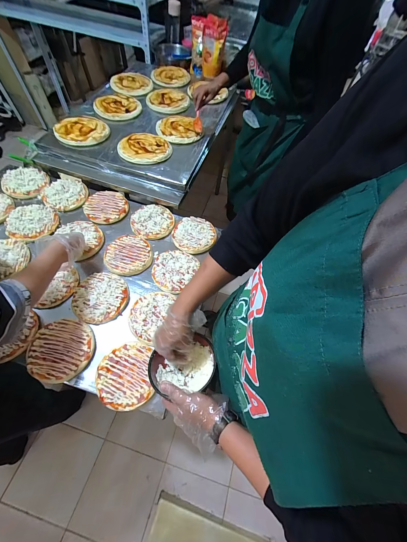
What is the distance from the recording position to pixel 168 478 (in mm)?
1007

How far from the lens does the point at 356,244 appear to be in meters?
0.156

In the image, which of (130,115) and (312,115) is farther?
(130,115)

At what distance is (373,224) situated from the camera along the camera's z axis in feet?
0.479

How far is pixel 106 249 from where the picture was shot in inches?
27.76

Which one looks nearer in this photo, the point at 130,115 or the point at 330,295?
the point at 330,295

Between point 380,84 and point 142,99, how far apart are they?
4.006 ft

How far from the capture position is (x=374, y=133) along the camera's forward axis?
6.53 inches

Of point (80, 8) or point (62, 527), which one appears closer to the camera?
point (62, 527)

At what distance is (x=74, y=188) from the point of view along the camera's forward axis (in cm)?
81.8

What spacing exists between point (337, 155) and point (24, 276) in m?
0.562

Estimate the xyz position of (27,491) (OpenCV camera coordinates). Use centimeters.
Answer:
(-77.6, 97.3, 96.5)

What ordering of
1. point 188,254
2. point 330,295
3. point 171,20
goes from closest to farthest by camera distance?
point 330,295
point 188,254
point 171,20

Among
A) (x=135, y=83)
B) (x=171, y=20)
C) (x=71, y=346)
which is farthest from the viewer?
(x=171, y=20)

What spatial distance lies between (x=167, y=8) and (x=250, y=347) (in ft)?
7.138

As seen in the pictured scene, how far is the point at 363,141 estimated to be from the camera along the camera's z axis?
17.2 centimetres

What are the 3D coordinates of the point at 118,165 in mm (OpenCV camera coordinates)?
(-321, -399, 829)

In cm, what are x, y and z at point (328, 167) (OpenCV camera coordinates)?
(11.3, -9.3, 19.8)

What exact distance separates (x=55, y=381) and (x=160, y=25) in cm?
244.1

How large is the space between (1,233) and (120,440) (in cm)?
104.0

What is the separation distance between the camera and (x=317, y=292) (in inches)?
6.83

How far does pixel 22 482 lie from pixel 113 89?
6.254ft

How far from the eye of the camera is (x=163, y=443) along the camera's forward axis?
42.07 inches
